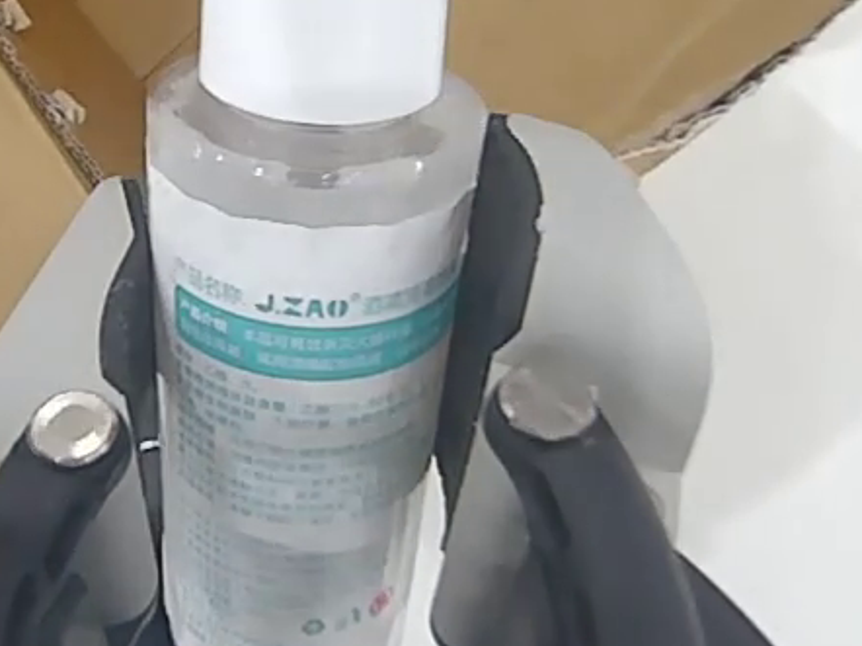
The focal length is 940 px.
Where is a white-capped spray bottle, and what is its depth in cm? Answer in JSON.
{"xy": [314, 149], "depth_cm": 9.4}
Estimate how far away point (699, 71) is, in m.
0.17
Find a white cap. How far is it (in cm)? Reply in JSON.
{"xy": [322, 20], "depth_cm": 9.0}
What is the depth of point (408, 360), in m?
0.10
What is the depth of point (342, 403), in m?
0.10
